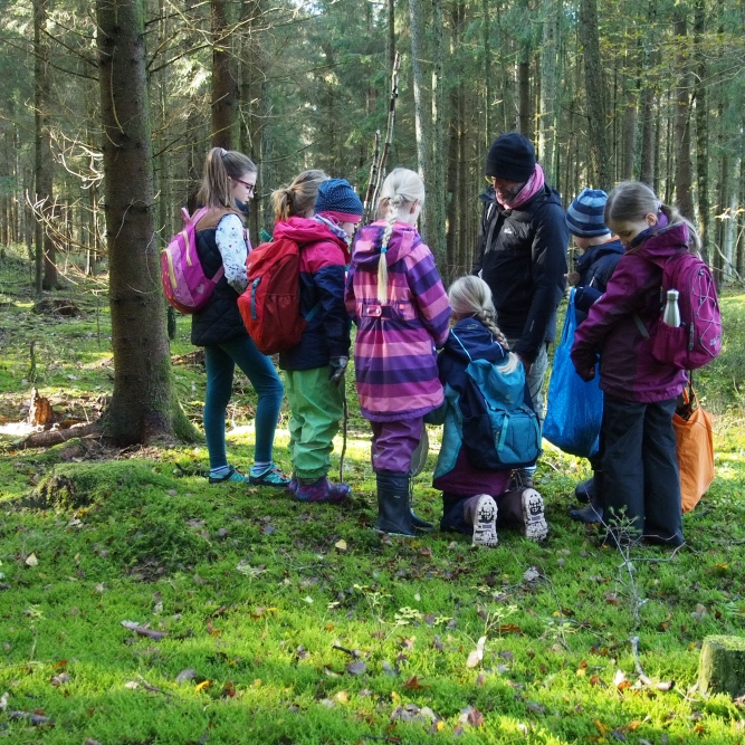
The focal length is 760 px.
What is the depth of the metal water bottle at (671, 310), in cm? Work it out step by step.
Edges: (671, 288), (673, 327)
Physical span ~ 22.8 cm
Span in the image = sqrt((673 - 671)**2 + (327 - 288)**2) = 39 px
Depth = focal length * physical span / span in the image = 760 * 22.8 / 39 = 444.3 cm
